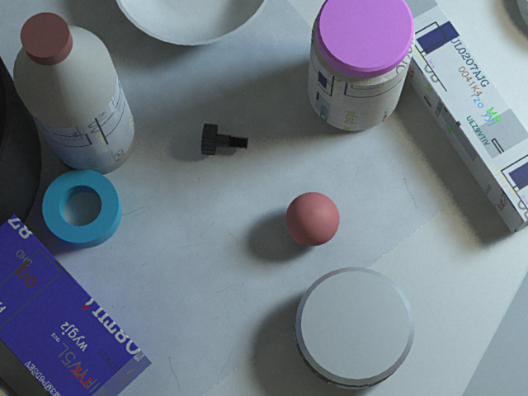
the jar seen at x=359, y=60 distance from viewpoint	733mm.
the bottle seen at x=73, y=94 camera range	700mm.
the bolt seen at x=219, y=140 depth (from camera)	829mm.
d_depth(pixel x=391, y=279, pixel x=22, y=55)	115mm.
